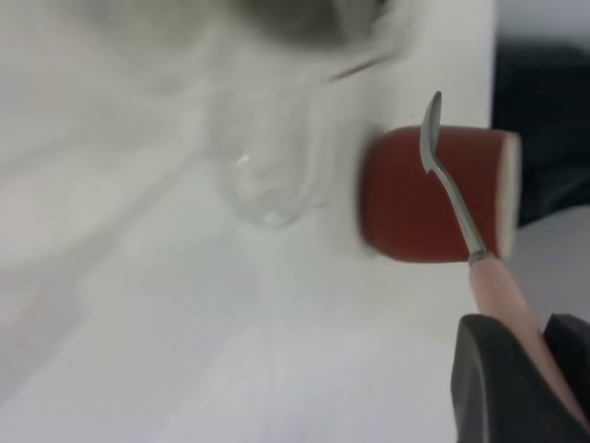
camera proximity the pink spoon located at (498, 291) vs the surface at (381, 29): The pink spoon located at (498, 291)
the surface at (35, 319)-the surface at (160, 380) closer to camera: The surface at (35, 319)
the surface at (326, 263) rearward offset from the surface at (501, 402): 251 mm
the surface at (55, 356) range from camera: 173 mm
